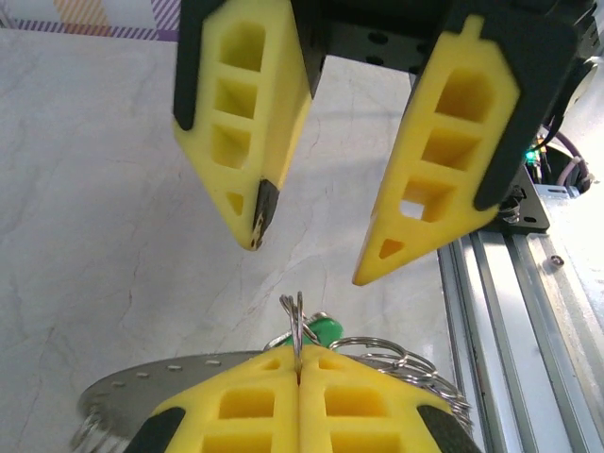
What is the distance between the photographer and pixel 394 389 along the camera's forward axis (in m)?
0.070

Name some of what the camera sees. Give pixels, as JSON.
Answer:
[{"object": "green-headed key", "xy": [324, 328]}, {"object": "keyring", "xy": [406, 363]}]

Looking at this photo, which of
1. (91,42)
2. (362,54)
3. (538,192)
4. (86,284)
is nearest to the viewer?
(362,54)

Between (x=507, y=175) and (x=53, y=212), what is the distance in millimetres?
366

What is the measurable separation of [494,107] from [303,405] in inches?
2.74

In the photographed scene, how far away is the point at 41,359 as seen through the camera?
0.802 ft

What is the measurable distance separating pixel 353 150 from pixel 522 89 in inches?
13.09

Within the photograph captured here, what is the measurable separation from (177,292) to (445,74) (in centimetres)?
25.1

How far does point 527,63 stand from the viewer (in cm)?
7.2

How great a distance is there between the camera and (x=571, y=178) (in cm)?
38.0

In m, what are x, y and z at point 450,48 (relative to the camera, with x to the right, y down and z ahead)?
(0.031, -0.036, 0.074)

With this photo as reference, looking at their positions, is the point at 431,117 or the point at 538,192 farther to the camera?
the point at 538,192

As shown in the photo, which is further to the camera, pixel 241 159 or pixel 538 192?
pixel 538 192

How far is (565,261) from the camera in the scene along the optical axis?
1.005 feet

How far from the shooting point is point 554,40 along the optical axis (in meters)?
0.071

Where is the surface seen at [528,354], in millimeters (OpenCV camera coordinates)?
(160, 88, 254)

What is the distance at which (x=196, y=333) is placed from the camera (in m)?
0.259

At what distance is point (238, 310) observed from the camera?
0.271 m
